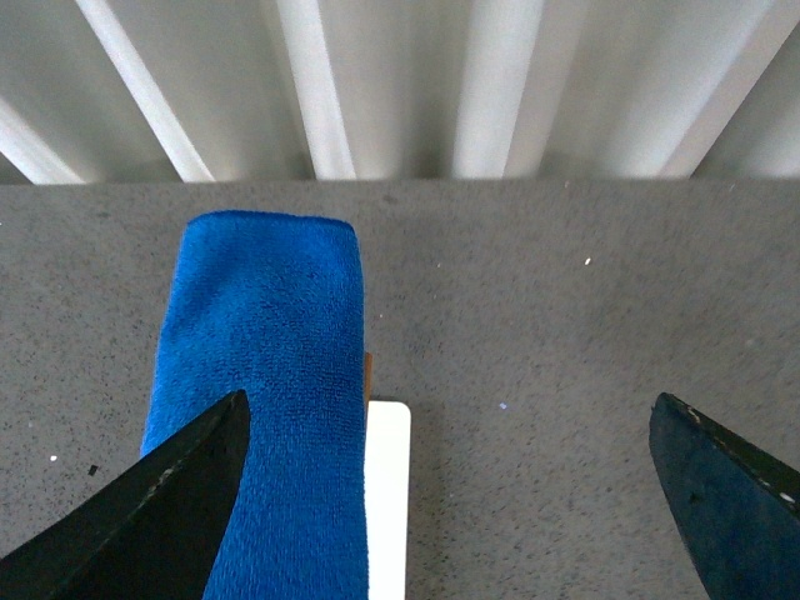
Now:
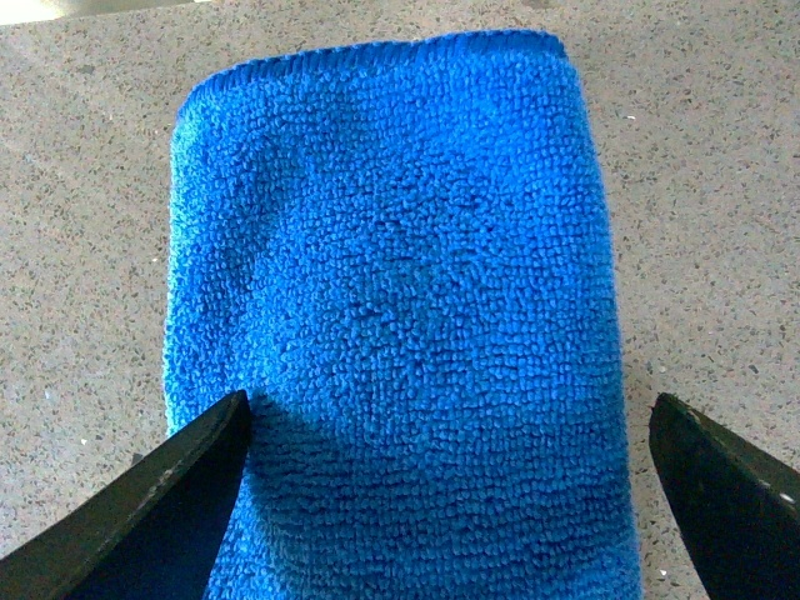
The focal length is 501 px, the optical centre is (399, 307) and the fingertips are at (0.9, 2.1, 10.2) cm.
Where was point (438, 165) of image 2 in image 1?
[300, 259]
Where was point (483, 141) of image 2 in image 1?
[318, 253]
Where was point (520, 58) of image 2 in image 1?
[334, 228]
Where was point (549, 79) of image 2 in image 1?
[344, 236]
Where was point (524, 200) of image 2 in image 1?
[331, 276]
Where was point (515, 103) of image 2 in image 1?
[331, 242]
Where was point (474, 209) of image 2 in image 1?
[312, 277]
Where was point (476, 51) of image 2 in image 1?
[319, 223]
